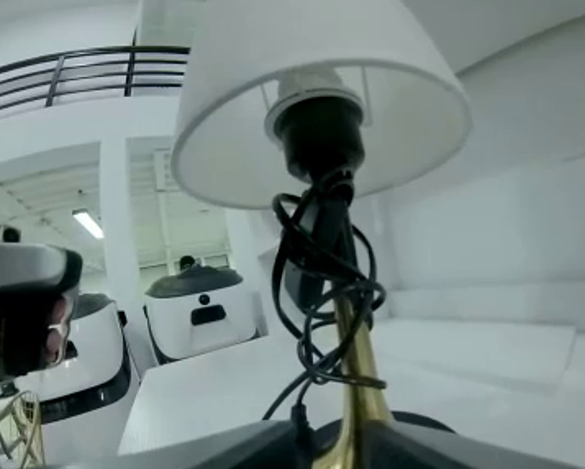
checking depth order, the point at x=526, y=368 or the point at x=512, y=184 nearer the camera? point at x=526, y=368
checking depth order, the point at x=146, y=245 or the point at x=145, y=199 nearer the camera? point at x=145, y=199
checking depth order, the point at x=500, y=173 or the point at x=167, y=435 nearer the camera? point at x=167, y=435
